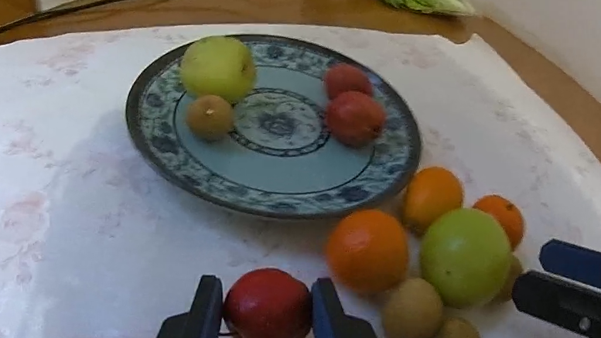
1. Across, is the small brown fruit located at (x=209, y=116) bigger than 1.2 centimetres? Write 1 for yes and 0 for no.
1
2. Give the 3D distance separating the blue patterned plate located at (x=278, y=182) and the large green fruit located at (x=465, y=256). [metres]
About 0.097 metres apart.
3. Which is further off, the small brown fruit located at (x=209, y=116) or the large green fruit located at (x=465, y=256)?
The small brown fruit is further.
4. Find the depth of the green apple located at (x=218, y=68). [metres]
Looks like 0.187 metres.
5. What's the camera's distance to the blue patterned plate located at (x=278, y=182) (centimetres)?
The blue patterned plate located at (x=278, y=182) sits about 18.1 centimetres away.
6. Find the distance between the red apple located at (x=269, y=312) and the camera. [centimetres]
Close to 10.5 centimetres.
